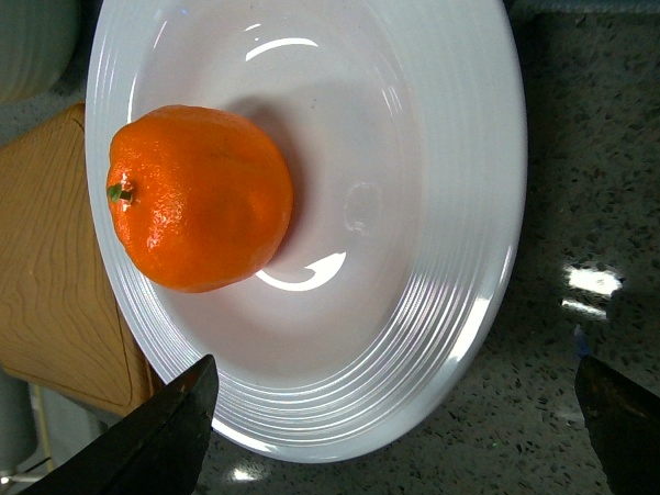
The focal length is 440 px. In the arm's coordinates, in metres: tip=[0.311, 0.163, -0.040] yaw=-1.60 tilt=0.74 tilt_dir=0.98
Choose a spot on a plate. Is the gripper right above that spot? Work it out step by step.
Plate: at (389, 103)
Going straight down, the gripper lands at: (448, 333)
Offset right in the image: about -0.034 m
Offset up in the image: about 0.071 m
Image right, in the arm's axes = (cos(yaw), sin(yaw)) = (cos(-1.60), sin(-1.60)) = (-0.029, -1.000)
Image up, in the arm's axes = (-sin(yaw), cos(yaw)) = (1.000, -0.029)
Move = offset right * image right + offset up * image up = -0.034 * (-0.029, -1.000) + 0.071 * (1.000, -0.029) = (0.072, 0.032) m
Goal = tip + move = (0.311, 0.163) + (0.072, 0.032) = (0.383, 0.195) m
Distance to move = sqrt(0.072^2 + 0.032^2) = 0.079 m
Lined up (within 0.02 m)? 0.079 >= 0.02, so no
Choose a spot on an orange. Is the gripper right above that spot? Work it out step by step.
Orange: at (201, 189)
Going straight down, the gripper lands at: (448, 333)
Offset right in the image: about -0.080 m
Offset up in the image: about 0.041 m
Image right, in the arm's axes = (cos(yaw), sin(yaw)) = (cos(-1.60), sin(-1.60)) = (-0.029, -1.000)
Image up, in the arm's axes = (-sin(yaw), cos(yaw)) = (1.000, -0.029)
Move = offset right * image right + offset up * image up = -0.080 * (-0.029, -1.000) + 0.041 * (1.000, -0.029) = (0.043, 0.079) m
Goal = tip + move = (0.311, 0.163) + (0.043, 0.079) = (0.354, 0.242) m
Distance to move = sqrt(0.043^2 + 0.079^2) = 0.090 m
Lined up (within 0.02 m)? 0.090 >= 0.02, so no
